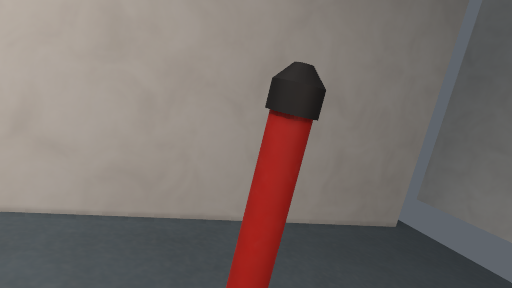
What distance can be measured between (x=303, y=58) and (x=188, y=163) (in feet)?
4.284

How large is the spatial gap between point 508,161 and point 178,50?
4.736 m

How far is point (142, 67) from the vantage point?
2.212 meters

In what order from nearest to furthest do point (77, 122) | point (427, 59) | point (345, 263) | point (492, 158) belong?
point (77, 122) → point (345, 263) → point (427, 59) → point (492, 158)

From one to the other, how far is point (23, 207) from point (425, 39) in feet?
12.368

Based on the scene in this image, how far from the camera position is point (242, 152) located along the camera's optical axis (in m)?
2.691

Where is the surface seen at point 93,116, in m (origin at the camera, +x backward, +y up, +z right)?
(-2.159, 0.187, -1.103)

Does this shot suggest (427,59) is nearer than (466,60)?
Yes

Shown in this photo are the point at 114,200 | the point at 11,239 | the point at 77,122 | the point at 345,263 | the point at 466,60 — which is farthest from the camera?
the point at 466,60

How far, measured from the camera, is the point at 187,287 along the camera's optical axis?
176.8 cm

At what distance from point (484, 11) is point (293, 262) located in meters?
5.243

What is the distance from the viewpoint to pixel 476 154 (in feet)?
15.918

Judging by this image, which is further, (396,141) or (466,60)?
(466,60)

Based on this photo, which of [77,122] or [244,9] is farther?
[244,9]

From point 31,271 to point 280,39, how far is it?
2228 millimetres

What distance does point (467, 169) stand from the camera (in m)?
4.936

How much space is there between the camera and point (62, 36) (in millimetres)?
1981

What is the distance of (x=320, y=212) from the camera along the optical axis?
3.217 metres

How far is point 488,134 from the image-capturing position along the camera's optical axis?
15.565ft

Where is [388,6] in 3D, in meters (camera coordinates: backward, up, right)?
(-2.955, 1.277, 1.230)

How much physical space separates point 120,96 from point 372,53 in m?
2.255

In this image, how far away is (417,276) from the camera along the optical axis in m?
2.597

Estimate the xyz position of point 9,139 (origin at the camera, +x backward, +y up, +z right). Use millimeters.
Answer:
(-1995, 28, -1545)
